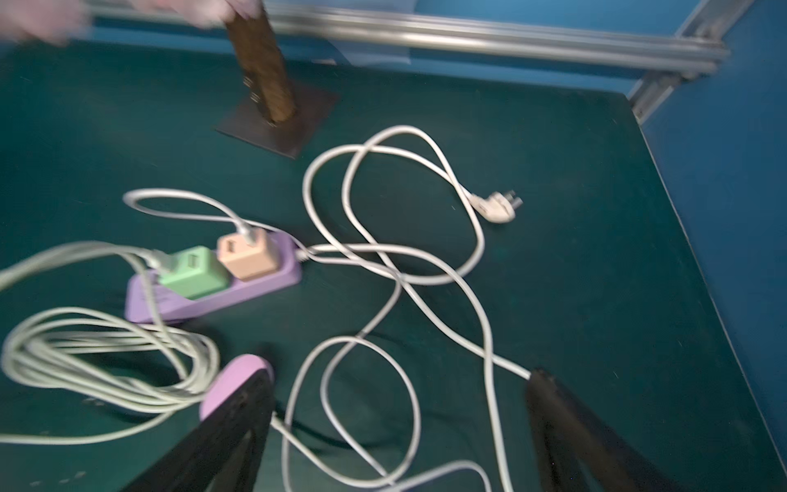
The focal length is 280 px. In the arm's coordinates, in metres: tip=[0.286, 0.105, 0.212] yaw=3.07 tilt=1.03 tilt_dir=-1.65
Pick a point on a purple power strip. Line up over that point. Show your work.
Purple power strip: at (178, 308)
Going straight down, the gripper lands at: (398, 408)
Gap right in the picture ≈ -0.226 m
Gap up in the picture ≈ 0.080 m
Picture right, in the arm's axes = (cos(yaw), sin(yaw)) = (cos(3.07), sin(3.07)) = (-0.997, 0.072)
Picture up, in the arm's axes = (-sin(yaw), cos(yaw)) = (-0.072, -0.997)
Move = gap right * picture right + gap up * picture up = -0.226 * (-0.997, 0.072) + 0.080 * (-0.072, -0.997) = (0.220, -0.096) m
Target = tip + move = (0.286, 0.105) + (0.220, -0.096) = (0.506, 0.009) m
Length of the move = sqrt(0.220^2 + (-0.096)^2) = 0.240 m
Lined up before moving (within 0.02 m)? 0.240 >= 0.02, so no
